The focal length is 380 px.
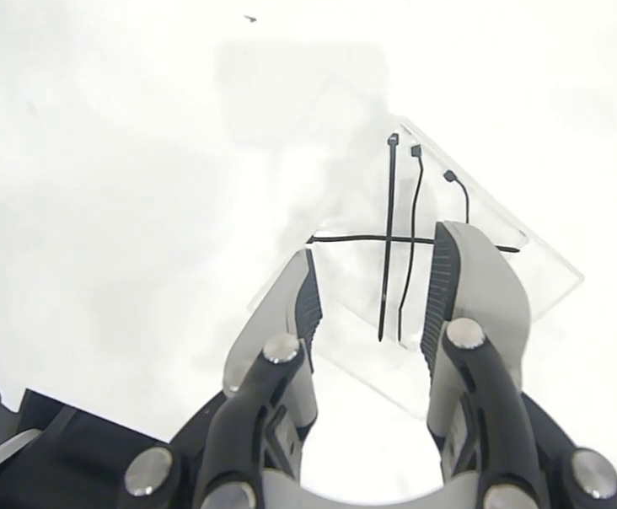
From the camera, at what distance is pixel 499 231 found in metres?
0.162

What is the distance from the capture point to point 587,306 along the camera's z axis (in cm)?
16.9

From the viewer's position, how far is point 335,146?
0.162 meters

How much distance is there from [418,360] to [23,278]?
20.5cm

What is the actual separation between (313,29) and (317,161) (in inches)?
2.00

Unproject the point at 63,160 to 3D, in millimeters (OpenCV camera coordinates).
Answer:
(-104, -42, 187)

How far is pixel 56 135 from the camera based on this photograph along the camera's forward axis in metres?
0.182

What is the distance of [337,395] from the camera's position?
0.713ft

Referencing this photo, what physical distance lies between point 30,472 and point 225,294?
0.574 meters

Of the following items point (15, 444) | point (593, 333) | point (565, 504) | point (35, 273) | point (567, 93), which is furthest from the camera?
point (15, 444)

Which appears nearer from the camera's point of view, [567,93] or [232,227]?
[567,93]

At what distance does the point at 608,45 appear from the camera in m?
0.126

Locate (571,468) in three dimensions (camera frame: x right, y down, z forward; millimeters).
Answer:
(47, 39, 60)

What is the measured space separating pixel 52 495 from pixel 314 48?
2.261 ft

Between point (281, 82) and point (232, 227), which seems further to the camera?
point (232, 227)

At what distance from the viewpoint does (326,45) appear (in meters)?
0.147

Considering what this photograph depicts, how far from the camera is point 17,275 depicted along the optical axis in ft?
0.710

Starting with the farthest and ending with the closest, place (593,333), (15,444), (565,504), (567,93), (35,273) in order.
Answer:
(15,444) > (35,273) > (593,333) > (567,93) > (565,504)

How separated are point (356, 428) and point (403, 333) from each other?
0.074 m

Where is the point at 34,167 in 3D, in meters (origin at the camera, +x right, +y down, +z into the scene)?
(-0.117, -0.039, 0.190)

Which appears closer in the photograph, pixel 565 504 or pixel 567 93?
pixel 565 504

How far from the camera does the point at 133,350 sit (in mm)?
226

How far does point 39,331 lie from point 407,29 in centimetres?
23.6
